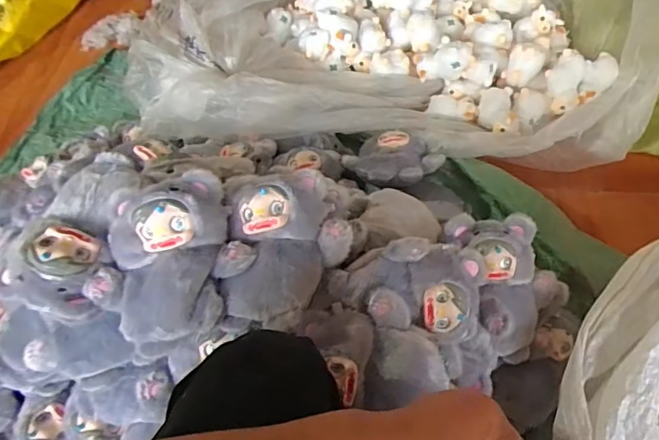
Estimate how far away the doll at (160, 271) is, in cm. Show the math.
Edges: (163, 180), (162, 352)
True span ≈ 18.6 cm
Span in pixels = √((163 − 162)² + (352 − 180)²) = 172 px
Focal length ≈ 500 px
Distance = focal length × true span ÷ span in pixels = 500 × 18.6 ÷ 172 = 54.1 cm
